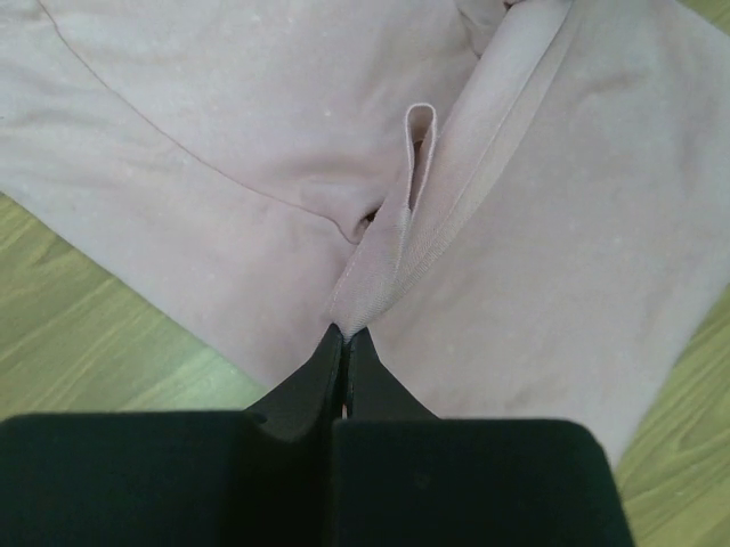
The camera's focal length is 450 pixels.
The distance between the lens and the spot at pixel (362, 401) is 84 mm.
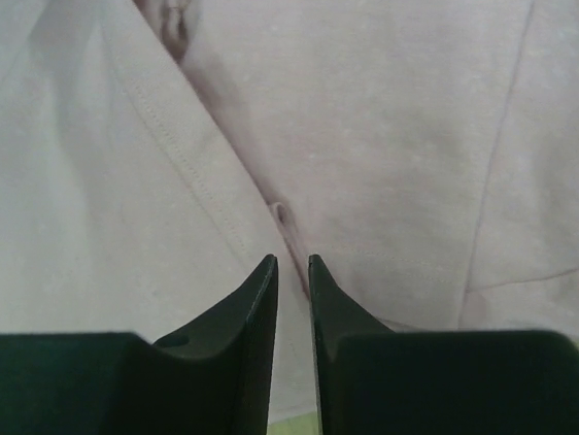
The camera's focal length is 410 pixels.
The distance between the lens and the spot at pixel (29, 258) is 235 mm.
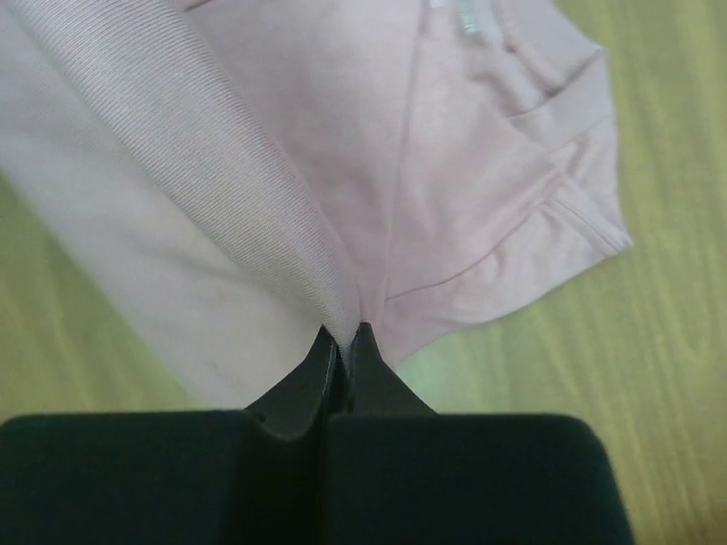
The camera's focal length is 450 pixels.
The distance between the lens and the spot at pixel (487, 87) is 220 mm.
